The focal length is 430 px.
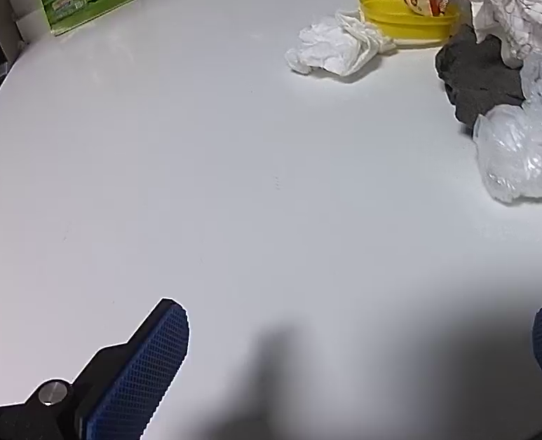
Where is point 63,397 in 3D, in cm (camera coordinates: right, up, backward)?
(-4.4, -3.6, -7.6)

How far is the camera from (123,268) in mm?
203

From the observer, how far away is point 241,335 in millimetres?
167

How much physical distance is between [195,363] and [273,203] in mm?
85

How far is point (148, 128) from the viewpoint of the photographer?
0.275 metres

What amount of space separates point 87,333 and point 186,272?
5.7 centimetres

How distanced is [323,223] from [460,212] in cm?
6.2

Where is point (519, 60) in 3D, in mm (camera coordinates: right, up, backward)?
(128, 84, -187)

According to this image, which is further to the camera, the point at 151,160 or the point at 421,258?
the point at 151,160

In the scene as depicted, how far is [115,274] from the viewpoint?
0.202 metres

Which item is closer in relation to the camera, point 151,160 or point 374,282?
point 374,282

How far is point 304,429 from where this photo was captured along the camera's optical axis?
0.137m

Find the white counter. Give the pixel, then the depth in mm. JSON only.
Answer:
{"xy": [220, 205], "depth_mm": 214}

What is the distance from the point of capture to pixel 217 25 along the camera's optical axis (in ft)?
1.187

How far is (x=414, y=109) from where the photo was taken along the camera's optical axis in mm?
229

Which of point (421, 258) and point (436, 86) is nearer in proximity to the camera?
point (421, 258)

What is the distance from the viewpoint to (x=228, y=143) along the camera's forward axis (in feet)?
0.801

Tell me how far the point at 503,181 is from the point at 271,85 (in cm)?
16.6
